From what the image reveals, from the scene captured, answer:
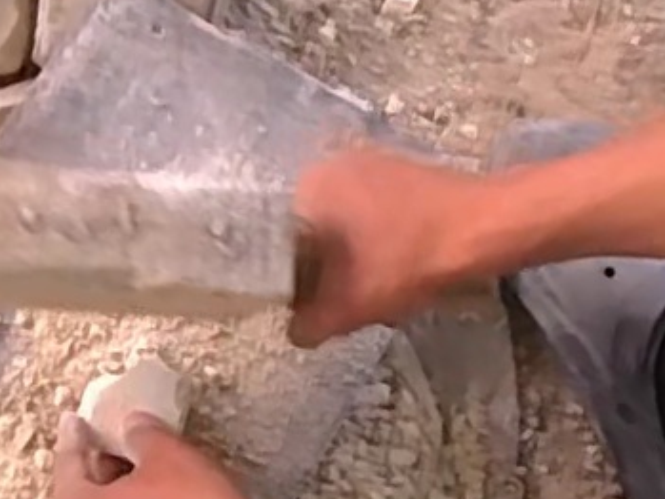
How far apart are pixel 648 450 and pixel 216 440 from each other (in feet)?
0.765

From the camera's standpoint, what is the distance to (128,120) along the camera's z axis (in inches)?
24.22

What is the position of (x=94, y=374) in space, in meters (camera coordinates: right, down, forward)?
(-0.124, 0.065, 0.565)

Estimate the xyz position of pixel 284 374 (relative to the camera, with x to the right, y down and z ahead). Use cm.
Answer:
(-2.6, 6.7, 58.1)

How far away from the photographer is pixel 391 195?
479 millimetres

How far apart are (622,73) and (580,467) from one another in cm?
26.3

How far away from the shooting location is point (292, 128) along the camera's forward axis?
62.5cm

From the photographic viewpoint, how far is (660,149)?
41.2cm

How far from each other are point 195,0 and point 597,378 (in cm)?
31.2

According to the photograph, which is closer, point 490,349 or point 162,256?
point 162,256

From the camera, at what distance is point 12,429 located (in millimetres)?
556

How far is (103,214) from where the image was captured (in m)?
0.429

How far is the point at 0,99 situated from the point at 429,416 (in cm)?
32.0

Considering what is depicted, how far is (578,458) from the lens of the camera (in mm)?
637

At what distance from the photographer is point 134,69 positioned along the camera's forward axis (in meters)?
0.624

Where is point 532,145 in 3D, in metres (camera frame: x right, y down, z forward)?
(0.114, -0.058, 0.638)

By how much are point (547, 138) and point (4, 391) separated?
0.332m

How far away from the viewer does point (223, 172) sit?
2.008 feet

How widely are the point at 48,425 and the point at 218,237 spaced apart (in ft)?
0.580
